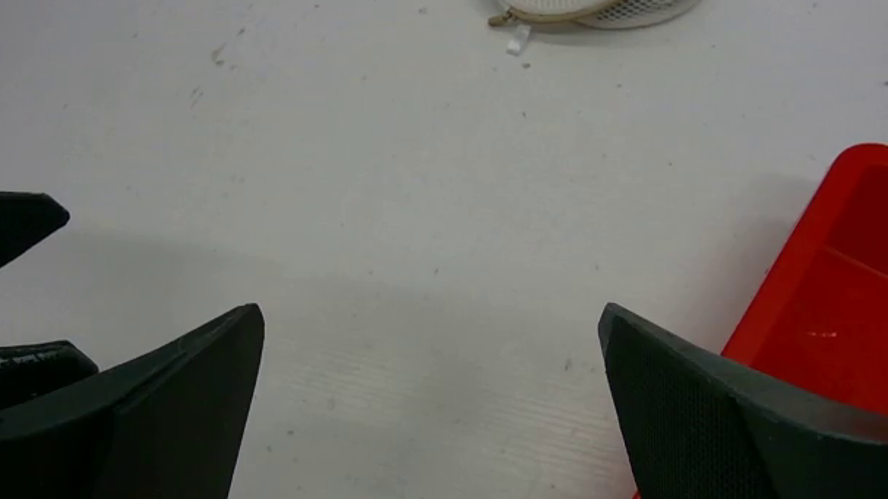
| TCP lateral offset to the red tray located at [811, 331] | right by 215 millimeters |
